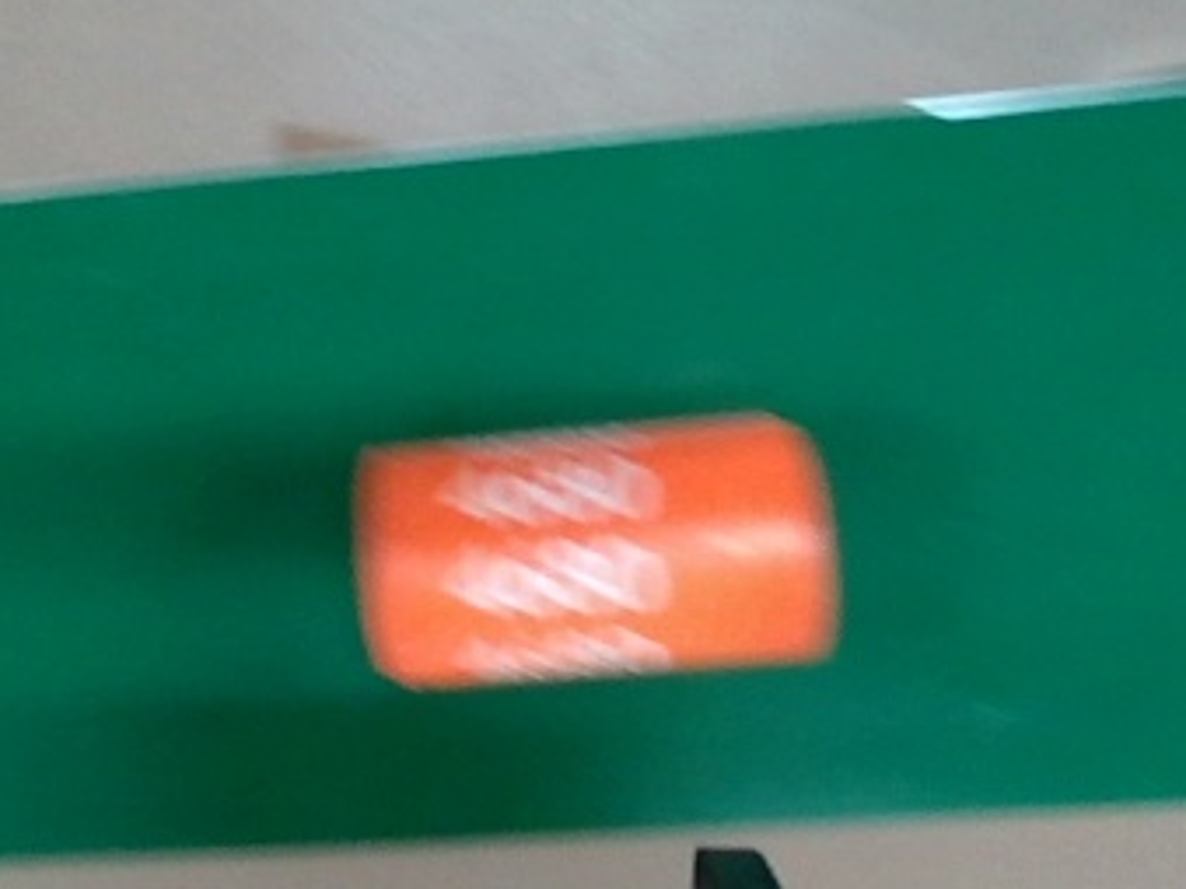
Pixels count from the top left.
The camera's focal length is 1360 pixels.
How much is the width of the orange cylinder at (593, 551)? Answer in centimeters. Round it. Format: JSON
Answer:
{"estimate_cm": 4}
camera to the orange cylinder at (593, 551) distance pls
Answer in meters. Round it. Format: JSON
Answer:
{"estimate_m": 0.23}
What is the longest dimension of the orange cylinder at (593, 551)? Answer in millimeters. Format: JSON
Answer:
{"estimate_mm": 81}
